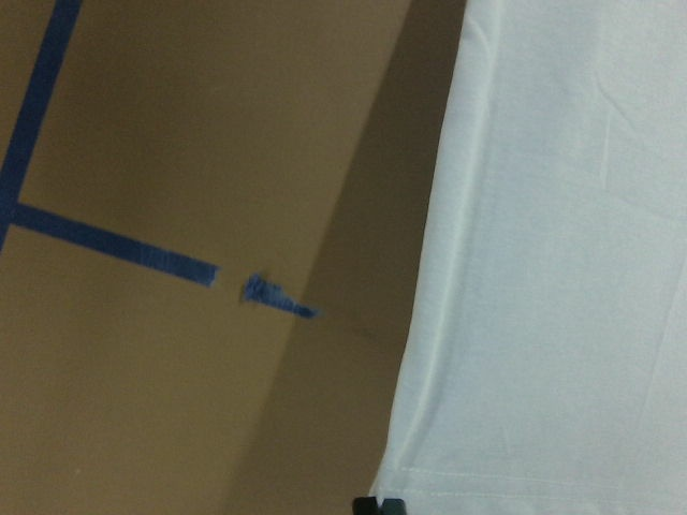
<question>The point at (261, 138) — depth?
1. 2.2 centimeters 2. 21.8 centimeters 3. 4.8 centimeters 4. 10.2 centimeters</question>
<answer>2</answer>
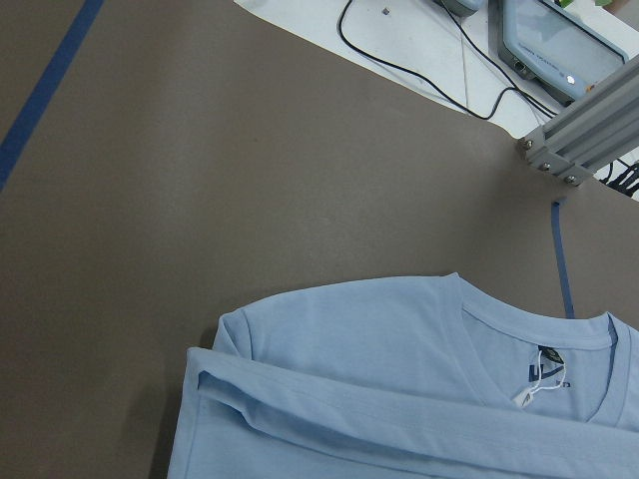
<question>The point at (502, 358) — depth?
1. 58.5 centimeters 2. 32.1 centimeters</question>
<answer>2</answer>
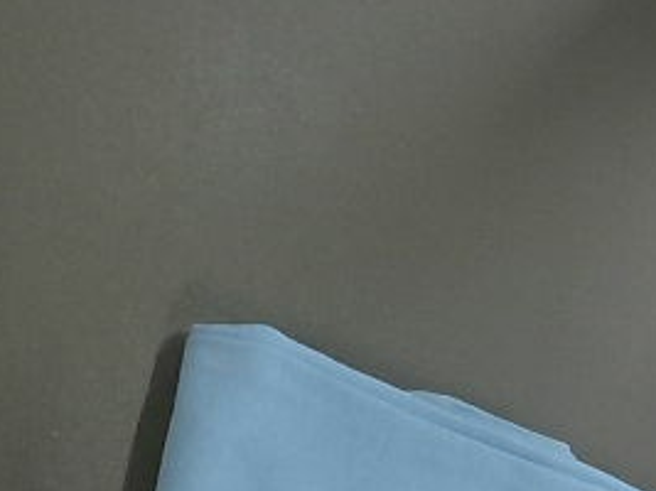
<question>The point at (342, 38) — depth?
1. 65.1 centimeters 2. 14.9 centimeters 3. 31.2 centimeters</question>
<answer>3</answer>
